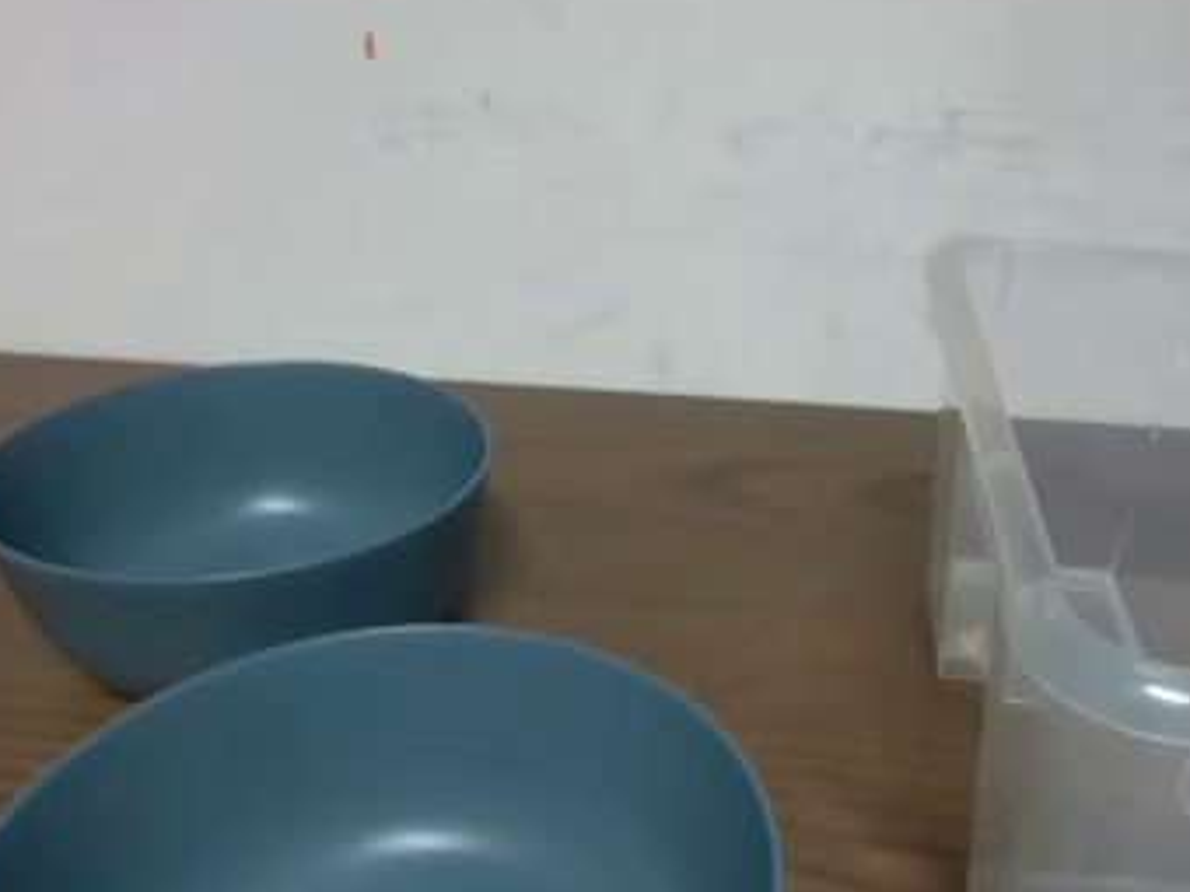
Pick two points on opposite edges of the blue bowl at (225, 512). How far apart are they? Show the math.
Actual span: about 15.6 cm
Opposite edges: (3, 573), (488, 449)
Apparent span = sqrt((488 - 3)^2 + (573 - 449)^2) = 501 px
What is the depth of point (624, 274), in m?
0.579
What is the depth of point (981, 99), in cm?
52.8
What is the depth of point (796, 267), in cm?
57.5
